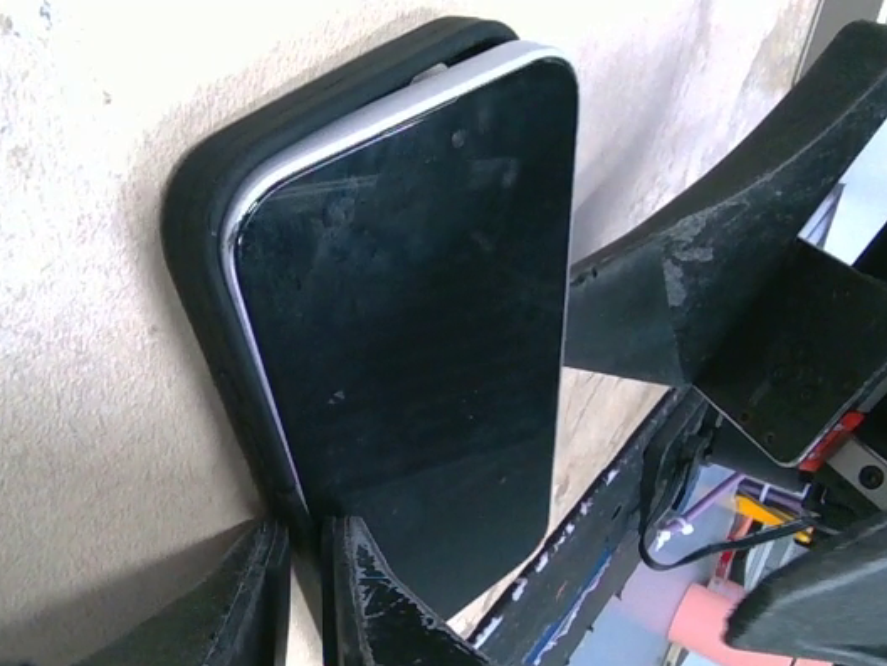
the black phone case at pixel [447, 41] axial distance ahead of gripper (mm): 40
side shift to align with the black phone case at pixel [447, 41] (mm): 24 right
